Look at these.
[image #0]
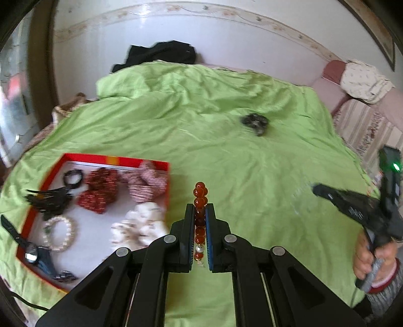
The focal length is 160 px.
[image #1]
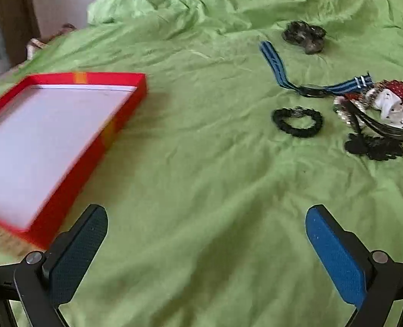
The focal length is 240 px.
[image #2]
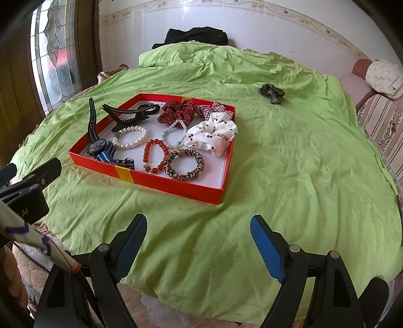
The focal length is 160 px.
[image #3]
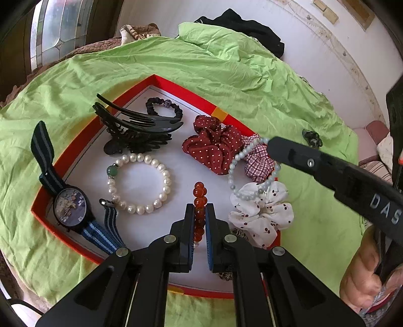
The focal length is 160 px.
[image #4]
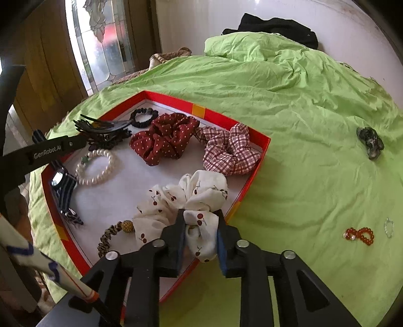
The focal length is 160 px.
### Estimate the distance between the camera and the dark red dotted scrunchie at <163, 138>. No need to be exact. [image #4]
The depth at the dark red dotted scrunchie at <163, 138> is 173mm.

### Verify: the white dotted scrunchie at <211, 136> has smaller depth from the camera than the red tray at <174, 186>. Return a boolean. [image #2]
False

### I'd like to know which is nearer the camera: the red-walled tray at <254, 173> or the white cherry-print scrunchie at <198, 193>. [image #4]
Looking at the red-walled tray at <254, 173> and the white cherry-print scrunchie at <198, 193>, what sits nearer the lens is the white cherry-print scrunchie.

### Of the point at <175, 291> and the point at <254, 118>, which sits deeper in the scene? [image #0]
Of the point at <175, 291> and the point at <254, 118>, the one with the larger depth is the point at <254, 118>.

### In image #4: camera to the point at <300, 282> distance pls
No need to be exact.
Seen from the camera, the point at <300, 282> lies at a depth of 48mm.

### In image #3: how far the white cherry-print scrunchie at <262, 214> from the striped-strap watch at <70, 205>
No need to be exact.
The real-world distance between the white cherry-print scrunchie at <262, 214> and the striped-strap watch at <70, 205> is approximately 206mm.

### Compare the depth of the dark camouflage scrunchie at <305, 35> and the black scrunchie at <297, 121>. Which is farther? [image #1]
Comparing how far the dark camouflage scrunchie at <305, 35> and the black scrunchie at <297, 121> are from the camera, the farther is the dark camouflage scrunchie.

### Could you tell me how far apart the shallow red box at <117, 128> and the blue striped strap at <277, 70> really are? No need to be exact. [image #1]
The distance from the shallow red box at <117, 128> to the blue striped strap at <277, 70> is 223mm.

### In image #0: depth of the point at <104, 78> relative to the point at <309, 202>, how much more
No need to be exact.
The distance from the camera to the point at <104, 78> minus the distance to the point at <309, 202> comes out to 209mm.

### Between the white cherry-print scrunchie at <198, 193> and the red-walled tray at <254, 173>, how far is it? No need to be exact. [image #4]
Straight-line distance, the red-walled tray at <254, 173> to the white cherry-print scrunchie at <198, 193>: 76mm.

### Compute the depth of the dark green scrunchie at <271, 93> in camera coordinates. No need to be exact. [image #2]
Looking through the camera, the dark green scrunchie at <271, 93> is about 455mm away.

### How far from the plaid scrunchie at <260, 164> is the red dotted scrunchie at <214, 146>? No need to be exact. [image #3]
distance from the red dotted scrunchie at <214, 146> to the plaid scrunchie at <260, 164> is roughly 86mm

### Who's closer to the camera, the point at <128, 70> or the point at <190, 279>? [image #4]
Comparing how far the point at <128, 70> and the point at <190, 279> are from the camera, the nearer is the point at <190, 279>.

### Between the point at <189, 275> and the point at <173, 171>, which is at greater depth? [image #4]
As for the point at <189, 275> and the point at <173, 171>, the farther away is the point at <173, 171>.

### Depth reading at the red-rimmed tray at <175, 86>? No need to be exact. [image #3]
In camera coordinates, the red-rimmed tray at <175, 86> has a depth of 240mm.

